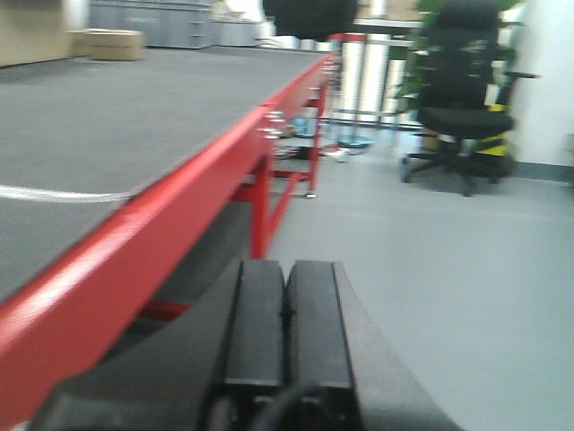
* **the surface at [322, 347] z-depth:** 0.087 metres
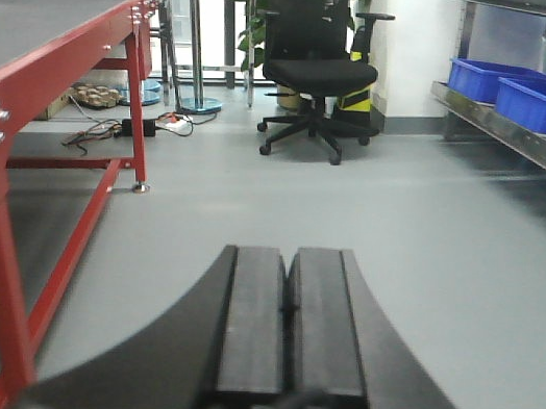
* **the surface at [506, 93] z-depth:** 2.207 metres
